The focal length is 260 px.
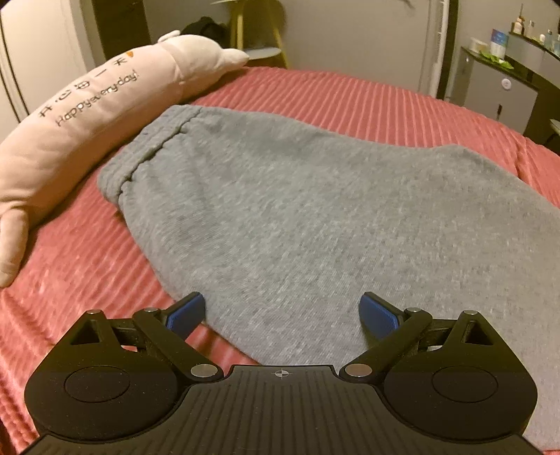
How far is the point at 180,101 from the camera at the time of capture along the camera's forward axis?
1.323ft

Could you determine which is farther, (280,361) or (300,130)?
(300,130)

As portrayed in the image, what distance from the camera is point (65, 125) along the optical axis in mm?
238

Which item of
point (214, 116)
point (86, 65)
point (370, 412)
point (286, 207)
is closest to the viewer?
point (370, 412)

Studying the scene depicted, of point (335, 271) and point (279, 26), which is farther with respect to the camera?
point (279, 26)

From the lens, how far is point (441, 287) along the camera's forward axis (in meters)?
0.176

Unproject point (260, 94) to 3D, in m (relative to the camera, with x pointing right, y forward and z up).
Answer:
(-0.032, 0.398, 0.236)

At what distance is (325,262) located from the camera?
18.9 centimetres

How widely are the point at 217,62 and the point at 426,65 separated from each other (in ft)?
4.885

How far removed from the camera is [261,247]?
0.652ft

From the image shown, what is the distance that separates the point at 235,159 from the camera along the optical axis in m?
0.251

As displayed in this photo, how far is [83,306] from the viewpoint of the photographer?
7.34 inches

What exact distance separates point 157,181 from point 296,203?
0.410 ft

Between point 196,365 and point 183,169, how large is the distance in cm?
19.7

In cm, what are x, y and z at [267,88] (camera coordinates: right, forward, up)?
(-2.0, 41.4, 26.0)

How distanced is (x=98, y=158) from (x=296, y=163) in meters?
0.293

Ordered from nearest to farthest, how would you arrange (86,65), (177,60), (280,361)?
(280,361), (177,60), (86,65)

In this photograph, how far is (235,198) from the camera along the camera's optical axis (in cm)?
22.7

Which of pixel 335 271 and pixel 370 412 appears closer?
pixel 370 412

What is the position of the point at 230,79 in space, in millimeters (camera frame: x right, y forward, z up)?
(-99, 467, 320)

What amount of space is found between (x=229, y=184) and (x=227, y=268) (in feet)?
0.278

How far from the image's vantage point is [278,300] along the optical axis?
174mm

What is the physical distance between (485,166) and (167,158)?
1.124 feet
